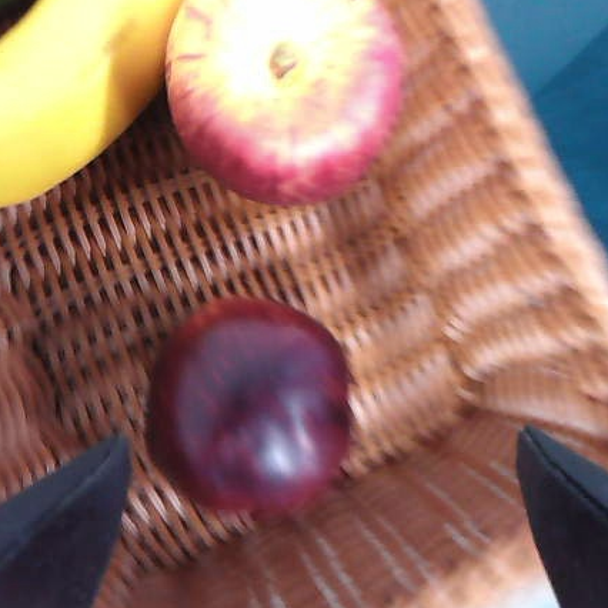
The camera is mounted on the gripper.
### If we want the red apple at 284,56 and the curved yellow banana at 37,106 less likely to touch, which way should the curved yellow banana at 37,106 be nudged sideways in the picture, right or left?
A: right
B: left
B

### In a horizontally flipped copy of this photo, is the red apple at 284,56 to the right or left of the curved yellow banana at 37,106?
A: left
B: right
A

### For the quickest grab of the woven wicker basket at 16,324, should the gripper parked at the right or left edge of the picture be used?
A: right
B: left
B

